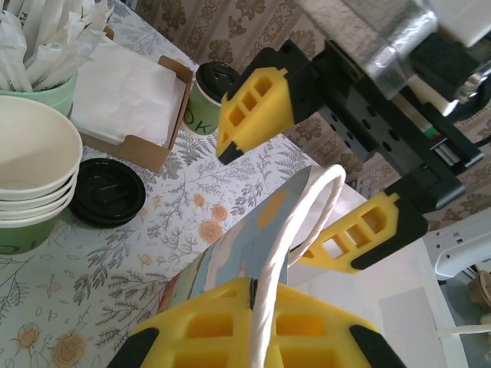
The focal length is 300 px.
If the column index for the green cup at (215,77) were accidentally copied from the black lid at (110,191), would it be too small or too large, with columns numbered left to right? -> too small
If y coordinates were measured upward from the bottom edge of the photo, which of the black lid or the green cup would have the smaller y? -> the black lid
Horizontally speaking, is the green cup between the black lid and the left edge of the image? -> no
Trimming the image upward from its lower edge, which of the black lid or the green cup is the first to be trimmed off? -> the black lid
